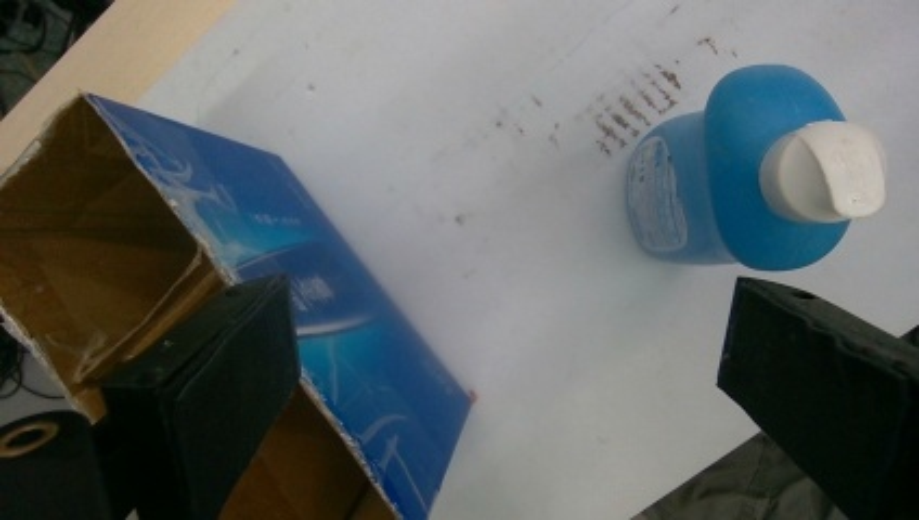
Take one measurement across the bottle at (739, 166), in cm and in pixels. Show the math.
True size ≈ 7.2 cm
Edge pixels: (701, 113), (810, 263)
Size in the image = √((810 - 701)² + (263 - 113)²) = 185 px
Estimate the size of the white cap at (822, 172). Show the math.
True size ≈ 3.2 cm
Edge pixels: (822, 122), (822, 222)
Size in the image = 222 - 122 = 100 px
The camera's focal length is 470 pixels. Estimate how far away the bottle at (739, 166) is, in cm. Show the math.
Distance = focal length · true size / size in the image = 470 · 7.2 / 185 = 18.3 cm
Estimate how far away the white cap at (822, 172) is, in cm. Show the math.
Distance = focal length · true size / size in the image = 470 · 3.2 / 100 = 15.0 cm
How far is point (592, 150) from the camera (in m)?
0.341
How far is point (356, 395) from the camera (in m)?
0.225
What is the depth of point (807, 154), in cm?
14.8
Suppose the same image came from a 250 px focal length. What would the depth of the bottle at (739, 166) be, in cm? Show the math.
Distance = focal length · true size / size in the image = 250 · 7.2 / 185 = 9.7 cm
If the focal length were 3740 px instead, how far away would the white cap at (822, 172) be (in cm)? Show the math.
Distance = focal length · true size / size in the image = 3740 · 3.2 / 100 = 119.7 cm
